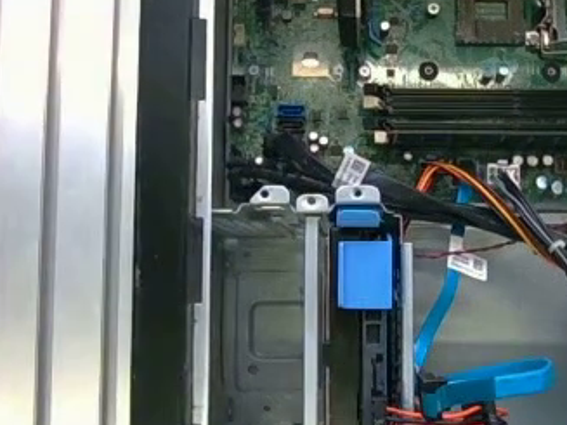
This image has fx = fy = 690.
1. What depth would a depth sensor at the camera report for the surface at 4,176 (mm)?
~454 mm
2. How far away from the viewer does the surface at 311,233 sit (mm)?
~271 mm
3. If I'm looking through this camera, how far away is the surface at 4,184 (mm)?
~453 mm
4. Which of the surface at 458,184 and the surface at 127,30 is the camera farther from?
The surface at 127,30
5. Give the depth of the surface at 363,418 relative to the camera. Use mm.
~265 mm
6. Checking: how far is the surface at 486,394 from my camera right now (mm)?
~273 mm
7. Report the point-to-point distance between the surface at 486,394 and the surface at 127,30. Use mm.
~321 mm
